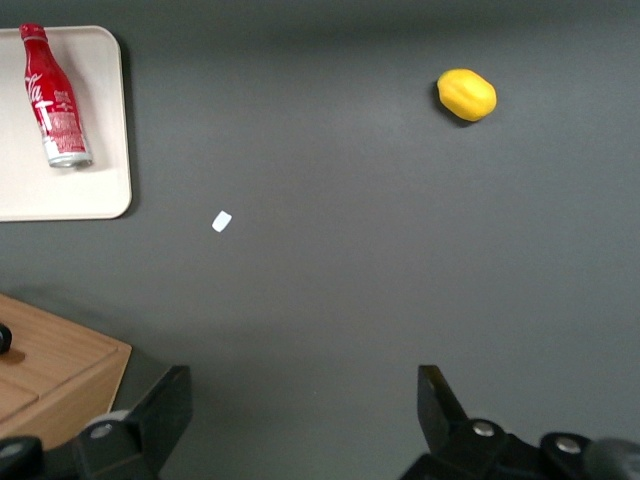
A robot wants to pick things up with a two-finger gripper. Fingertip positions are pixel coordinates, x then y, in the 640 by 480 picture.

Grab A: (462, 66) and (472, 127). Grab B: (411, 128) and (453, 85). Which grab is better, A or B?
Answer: A

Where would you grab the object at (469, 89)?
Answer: [[444, 125], [484, 70]]

